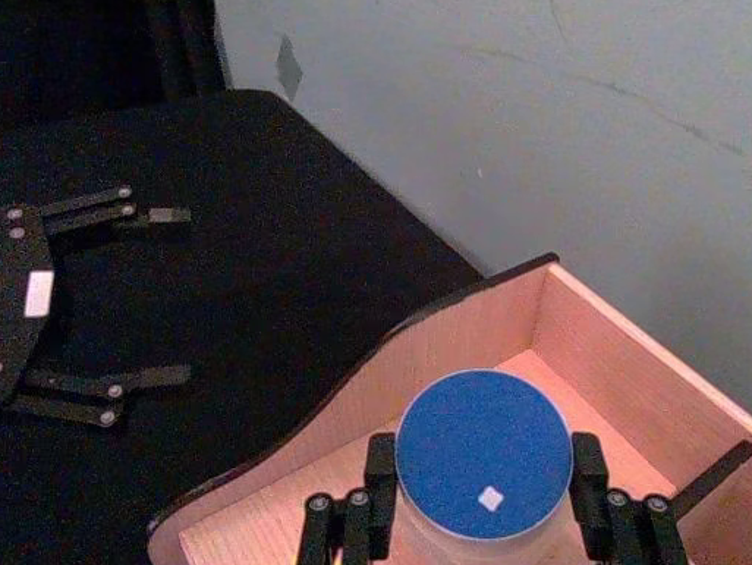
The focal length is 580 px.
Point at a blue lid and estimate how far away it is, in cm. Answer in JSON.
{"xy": [481, 442], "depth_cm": 15.5}
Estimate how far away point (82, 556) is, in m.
0.278
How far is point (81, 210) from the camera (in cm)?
25.3
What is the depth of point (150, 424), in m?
0.337
